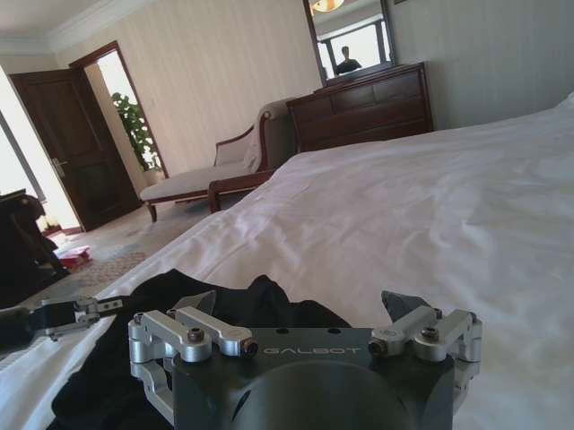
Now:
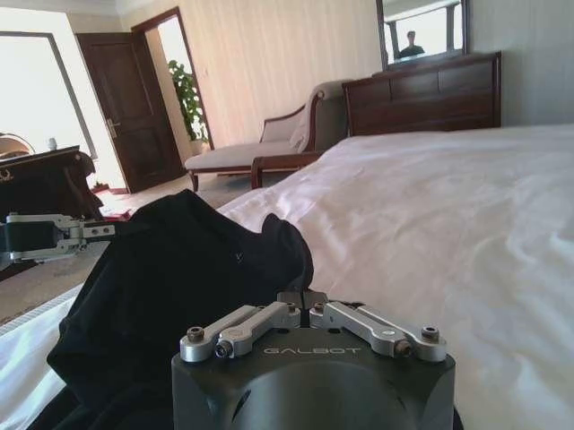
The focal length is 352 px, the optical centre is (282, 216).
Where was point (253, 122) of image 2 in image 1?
[205, 146]
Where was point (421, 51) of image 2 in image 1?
[356, 65]
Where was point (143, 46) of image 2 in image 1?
[84, 81]
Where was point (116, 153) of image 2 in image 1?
[65, 192]
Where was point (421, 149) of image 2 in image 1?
[361, 158]
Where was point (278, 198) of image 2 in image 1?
[236, 219]
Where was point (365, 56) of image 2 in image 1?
[305, 75]
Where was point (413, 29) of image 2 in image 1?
[345, 44]
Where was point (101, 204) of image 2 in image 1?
[55, 247]
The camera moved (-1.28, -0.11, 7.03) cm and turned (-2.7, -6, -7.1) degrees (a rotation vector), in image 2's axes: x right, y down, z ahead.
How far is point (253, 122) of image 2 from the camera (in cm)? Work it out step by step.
Same point in image 1: (205, 146)
Lens distortion: small
Corrected for the turn = (205, 146) rotated by (2.7, 6, 7.1) degrees = (252, 123)
Shift in x = 252 - 253 = -1 px, too small to triangulate
Estimated depth ≈ 416.5 cm
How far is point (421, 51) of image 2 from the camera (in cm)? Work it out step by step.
Same point in image 1: (356, 65)
Lens distortion: small
Corrected for the turn = (356, 65) rotated by (2.7, 6, 7.1) degrees = (418, 53)
Shift in x = 418 - 421 = -3 px, too small to triangulate
Estimated depth ≈ 294.7 cm
